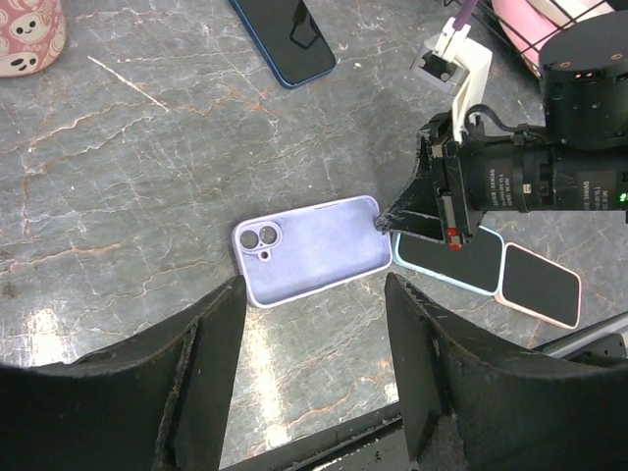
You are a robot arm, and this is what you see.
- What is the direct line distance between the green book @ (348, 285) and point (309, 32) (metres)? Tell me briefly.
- I don't see the green book anywhere in the frame.
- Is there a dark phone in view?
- yes
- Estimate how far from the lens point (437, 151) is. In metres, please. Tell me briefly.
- The distance from the camera to point (437, 151) is 0.275 metres.
